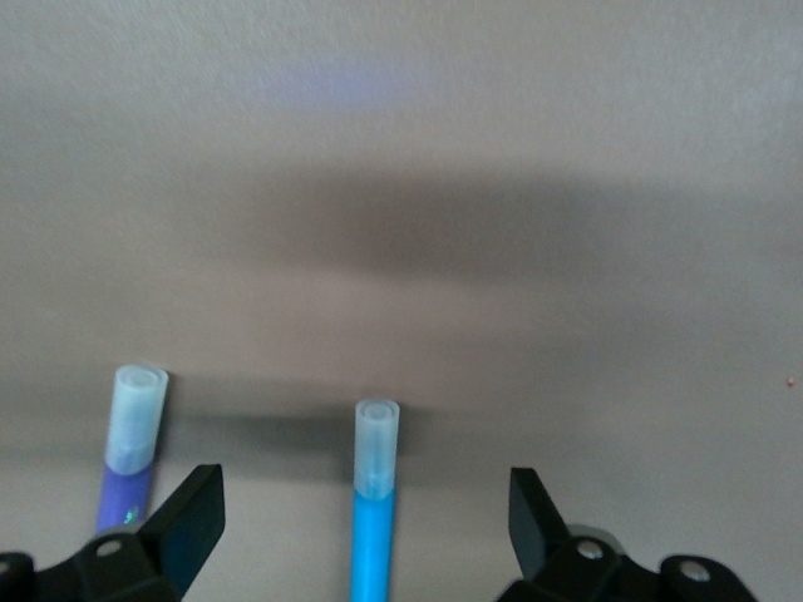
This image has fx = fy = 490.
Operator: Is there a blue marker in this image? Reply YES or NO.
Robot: YES.
